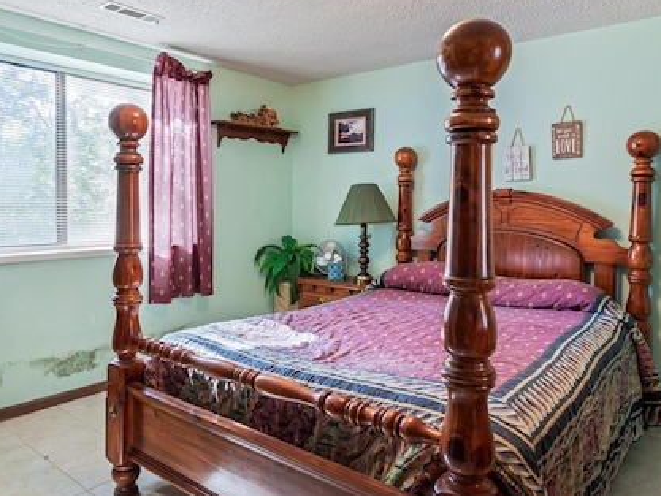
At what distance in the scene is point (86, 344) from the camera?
3159 mm

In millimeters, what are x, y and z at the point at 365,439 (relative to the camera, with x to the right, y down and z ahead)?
(92, 528, 1446)

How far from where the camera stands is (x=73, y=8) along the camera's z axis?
261cm

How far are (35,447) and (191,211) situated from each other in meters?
1.70

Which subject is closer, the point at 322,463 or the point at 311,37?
the point at 322,463

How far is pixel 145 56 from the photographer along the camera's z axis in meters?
3.28

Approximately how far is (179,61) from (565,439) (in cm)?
320

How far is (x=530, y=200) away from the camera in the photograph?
326 centimetres

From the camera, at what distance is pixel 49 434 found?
103 inches

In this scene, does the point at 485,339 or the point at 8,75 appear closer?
the point at 485,339

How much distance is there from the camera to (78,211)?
10.4 ft

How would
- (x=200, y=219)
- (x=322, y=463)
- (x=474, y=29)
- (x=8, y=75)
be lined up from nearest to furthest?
(x=474, y=29)
(x=322, y=463)
(x=8, y=75)
(x=200, y=219)

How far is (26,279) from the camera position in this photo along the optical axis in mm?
2840

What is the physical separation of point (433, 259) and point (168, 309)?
6.27 feet

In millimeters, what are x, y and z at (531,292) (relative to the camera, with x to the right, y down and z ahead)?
(1090, 235, 2860)

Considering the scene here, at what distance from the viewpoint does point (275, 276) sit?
4137 mm

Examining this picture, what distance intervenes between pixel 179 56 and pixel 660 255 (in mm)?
3267

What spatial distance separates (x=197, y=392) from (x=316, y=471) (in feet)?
2.06

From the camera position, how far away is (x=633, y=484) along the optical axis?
7.67ft

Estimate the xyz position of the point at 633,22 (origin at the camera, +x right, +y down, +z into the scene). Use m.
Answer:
(1.72, -1.29, 2.92)

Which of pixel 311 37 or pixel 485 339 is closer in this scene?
pixel 485 339

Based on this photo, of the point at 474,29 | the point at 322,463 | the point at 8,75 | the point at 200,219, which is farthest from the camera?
the point at 200,219

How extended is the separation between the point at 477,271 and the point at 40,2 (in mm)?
2705
